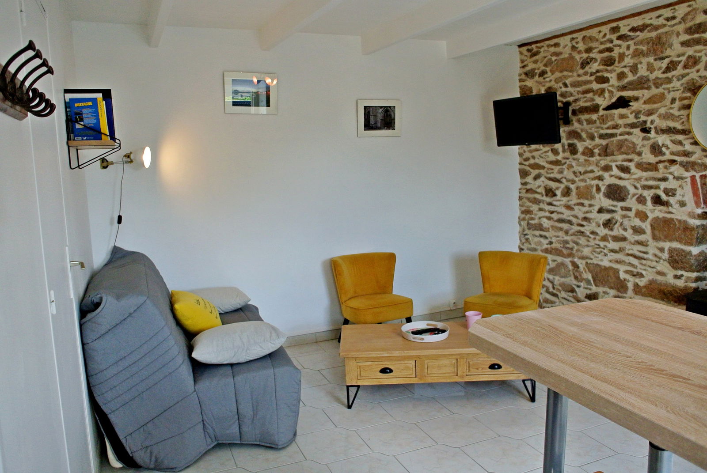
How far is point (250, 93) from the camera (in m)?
3.961
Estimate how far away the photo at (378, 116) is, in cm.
440.5
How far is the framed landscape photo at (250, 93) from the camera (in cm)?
397.0
